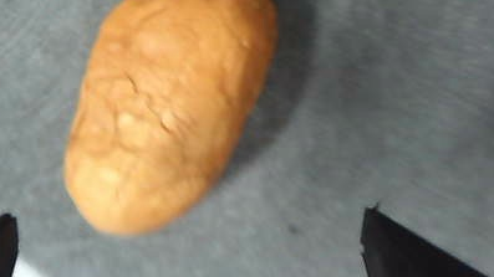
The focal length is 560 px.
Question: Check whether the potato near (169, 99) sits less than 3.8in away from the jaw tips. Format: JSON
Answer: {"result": true}

